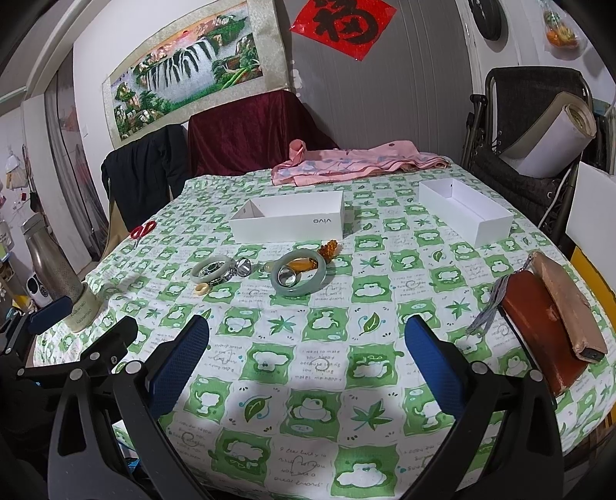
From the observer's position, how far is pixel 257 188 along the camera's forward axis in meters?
0.647

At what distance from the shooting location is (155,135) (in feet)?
2.833

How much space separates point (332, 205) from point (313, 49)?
2.580 feet

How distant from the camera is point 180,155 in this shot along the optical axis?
3.016 ft

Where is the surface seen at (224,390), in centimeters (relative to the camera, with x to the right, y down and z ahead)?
(-7.3, 12.4, 17.6)

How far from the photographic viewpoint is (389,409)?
14.5cm

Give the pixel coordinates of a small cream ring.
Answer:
[202,289]

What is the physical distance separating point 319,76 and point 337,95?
11.1cm

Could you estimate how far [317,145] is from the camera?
89.6 cm

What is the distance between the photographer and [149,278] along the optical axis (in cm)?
34.9

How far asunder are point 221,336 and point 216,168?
0.784 meters

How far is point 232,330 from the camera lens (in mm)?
237

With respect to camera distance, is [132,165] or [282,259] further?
[132,165]

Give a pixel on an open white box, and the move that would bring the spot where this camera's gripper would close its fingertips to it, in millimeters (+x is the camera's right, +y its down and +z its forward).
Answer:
[287, 222], offset (-30, -82, 229)

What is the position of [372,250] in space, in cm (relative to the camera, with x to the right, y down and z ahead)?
(9.3, -0.2, 32.0)

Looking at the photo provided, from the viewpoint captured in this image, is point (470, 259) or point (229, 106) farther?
point (229, 106)

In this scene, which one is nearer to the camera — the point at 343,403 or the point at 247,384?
the point at 343,403

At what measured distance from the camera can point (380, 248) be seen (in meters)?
0.321

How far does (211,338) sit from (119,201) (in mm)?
1151
